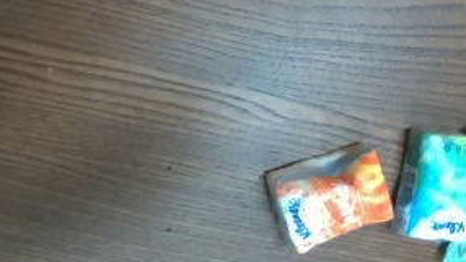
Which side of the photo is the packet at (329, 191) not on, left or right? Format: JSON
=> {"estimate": "left"}
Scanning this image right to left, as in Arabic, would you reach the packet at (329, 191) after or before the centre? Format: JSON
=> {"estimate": "before"}
